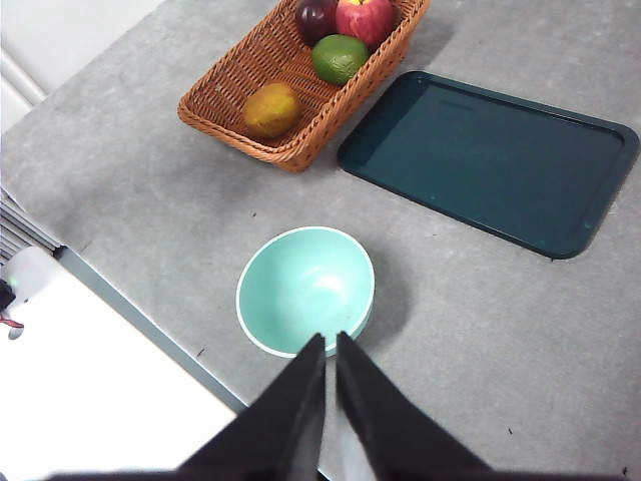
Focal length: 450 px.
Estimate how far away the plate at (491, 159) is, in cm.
47.5
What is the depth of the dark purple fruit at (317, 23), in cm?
56.8
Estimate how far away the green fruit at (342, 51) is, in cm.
50.0
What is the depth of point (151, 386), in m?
0.422
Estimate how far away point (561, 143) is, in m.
0.449
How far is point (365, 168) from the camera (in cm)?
49.2
